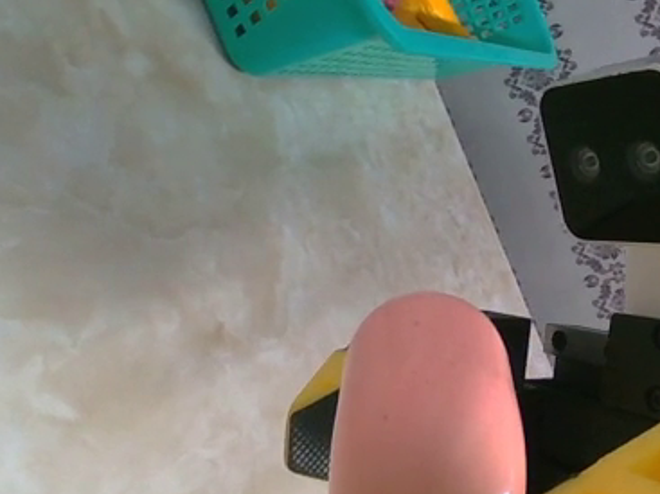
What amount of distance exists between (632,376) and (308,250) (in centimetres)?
24.9

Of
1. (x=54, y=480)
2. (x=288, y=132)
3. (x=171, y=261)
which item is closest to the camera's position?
(x=54, y=480)

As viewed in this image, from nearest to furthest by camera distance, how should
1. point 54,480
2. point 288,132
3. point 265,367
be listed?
point 54,480
point 265,367
point 288,132

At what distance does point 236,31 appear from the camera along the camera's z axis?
0.387m

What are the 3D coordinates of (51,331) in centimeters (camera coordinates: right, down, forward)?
(-9.8, 3.0, 26.0)

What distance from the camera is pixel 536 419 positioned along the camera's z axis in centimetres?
19.6

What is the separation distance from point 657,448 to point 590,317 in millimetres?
630

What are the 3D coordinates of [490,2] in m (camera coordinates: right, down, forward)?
(0.138, -0.209, 0.608)

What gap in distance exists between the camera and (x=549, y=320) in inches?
28.24

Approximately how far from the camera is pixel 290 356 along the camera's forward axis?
0.356 metres

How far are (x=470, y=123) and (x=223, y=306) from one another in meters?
0.459

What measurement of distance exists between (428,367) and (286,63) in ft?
1.092

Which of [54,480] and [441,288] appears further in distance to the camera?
[441,288]

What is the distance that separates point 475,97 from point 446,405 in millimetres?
678

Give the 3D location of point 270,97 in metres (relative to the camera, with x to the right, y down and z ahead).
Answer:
(-0.033, -0.086, 0.423)

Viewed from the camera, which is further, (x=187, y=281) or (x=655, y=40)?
(x=655, y=40)

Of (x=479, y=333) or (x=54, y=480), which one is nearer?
(x=479, y=333)

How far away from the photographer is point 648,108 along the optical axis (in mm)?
152

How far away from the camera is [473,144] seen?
723mm

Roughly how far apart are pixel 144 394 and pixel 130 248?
0.061 metres

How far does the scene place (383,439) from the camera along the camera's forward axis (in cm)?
6.9

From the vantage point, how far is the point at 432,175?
1.865 feet

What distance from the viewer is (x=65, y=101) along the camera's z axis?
0.304 m
